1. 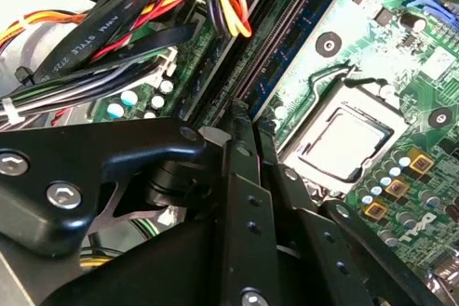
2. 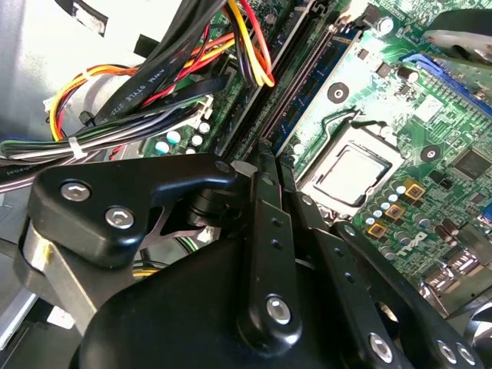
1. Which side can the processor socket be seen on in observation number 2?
Right.
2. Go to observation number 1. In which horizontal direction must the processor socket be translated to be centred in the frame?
Left.
